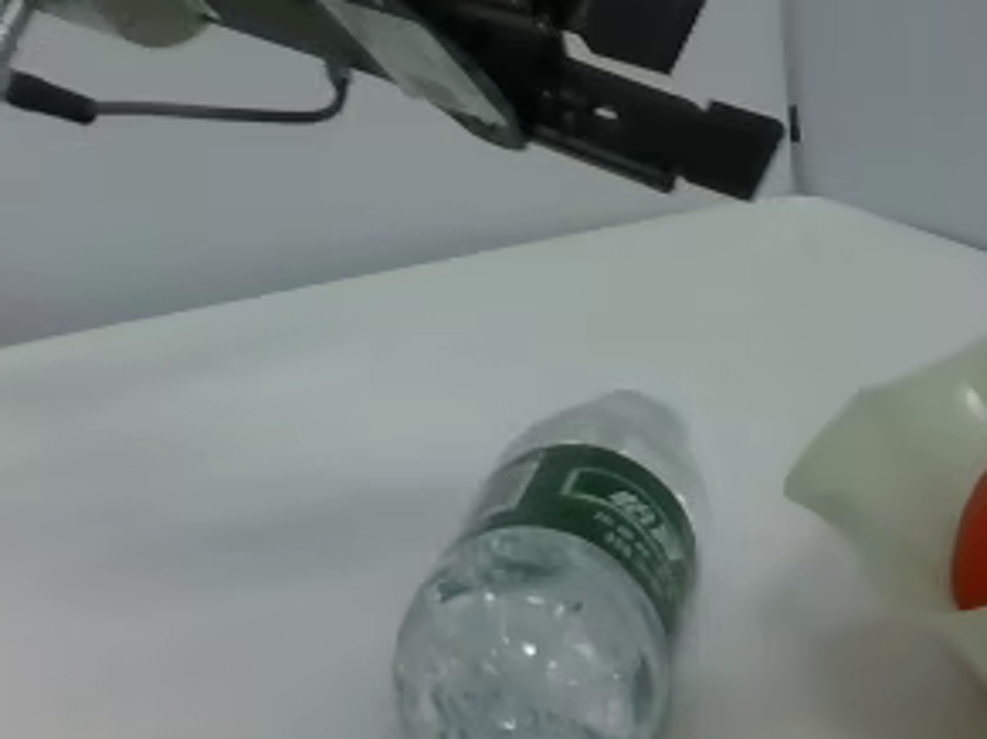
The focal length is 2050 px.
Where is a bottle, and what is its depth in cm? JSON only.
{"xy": [544, 638], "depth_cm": 43.8}
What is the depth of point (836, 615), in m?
0.539
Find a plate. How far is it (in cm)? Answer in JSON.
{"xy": [907, 459], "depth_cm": 51.5}
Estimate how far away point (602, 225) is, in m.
0.974
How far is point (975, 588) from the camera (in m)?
0.477
